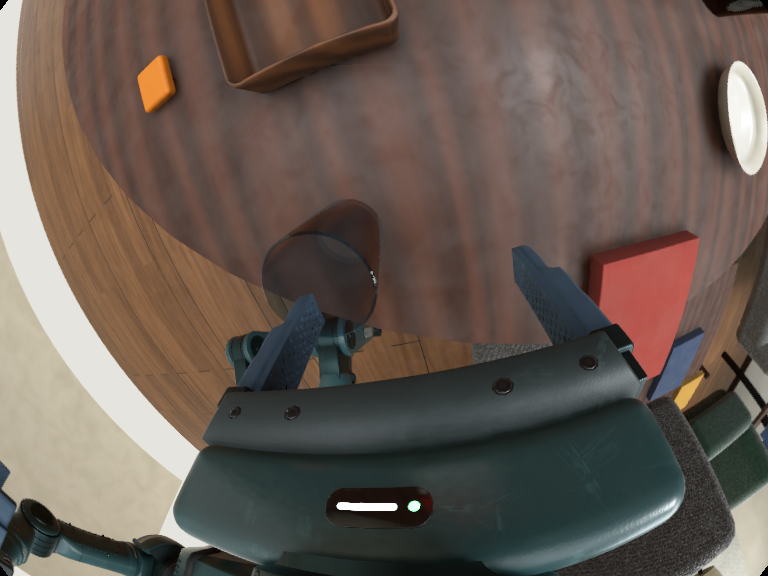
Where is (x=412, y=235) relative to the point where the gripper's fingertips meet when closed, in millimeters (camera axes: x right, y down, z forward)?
(9, -43, 83)

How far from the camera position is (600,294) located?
21.9 centimetres

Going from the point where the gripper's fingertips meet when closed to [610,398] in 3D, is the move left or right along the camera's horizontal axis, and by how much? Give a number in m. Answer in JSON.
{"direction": "right", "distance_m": 0.030}

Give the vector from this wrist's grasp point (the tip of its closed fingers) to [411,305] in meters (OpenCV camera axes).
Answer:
(0.011, 0.017, 0.117)

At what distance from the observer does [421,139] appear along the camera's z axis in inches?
7.69

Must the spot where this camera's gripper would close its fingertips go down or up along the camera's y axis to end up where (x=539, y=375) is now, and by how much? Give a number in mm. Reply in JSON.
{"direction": "down", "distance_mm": 19}

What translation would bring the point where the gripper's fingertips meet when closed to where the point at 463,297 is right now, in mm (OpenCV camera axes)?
(59, 9, 108)

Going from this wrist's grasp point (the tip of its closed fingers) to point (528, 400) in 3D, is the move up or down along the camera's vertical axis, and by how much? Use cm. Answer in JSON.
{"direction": "down", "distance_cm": 2.3}

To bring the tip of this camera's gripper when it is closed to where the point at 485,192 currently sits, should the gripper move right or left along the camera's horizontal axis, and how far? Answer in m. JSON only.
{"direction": "right", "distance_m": 0.066}

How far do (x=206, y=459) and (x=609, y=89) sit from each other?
1.100 feet

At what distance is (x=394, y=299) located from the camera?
0.27 meters

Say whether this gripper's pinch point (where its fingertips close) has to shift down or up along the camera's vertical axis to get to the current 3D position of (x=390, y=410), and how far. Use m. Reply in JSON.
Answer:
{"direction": "down", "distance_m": 0.027}

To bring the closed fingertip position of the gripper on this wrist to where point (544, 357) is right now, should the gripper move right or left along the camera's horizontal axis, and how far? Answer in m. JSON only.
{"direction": "right", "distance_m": 0.021}

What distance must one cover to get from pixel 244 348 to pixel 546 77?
82.0 centimetres

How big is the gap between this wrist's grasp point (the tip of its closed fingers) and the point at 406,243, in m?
0.09

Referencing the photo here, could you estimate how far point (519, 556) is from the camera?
0.081 ft

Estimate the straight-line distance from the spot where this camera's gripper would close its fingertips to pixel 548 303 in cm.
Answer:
7.4

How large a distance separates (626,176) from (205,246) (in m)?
0.42

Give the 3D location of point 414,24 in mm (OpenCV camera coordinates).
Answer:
(23, -197, 148)

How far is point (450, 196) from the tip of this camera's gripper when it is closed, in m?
0.10
